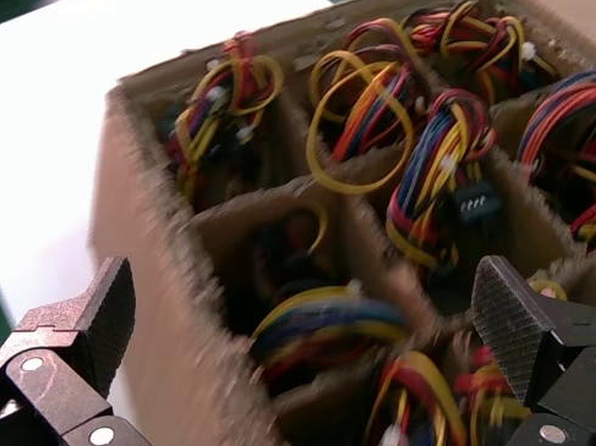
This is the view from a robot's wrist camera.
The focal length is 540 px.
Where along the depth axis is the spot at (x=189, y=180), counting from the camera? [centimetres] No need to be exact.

28 centimetres

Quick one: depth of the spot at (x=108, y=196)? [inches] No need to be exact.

12 inches

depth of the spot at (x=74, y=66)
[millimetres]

692 millimetres

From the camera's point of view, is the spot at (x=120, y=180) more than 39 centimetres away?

no

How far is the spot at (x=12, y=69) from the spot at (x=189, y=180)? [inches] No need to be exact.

22 inches

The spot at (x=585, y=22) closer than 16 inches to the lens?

yes

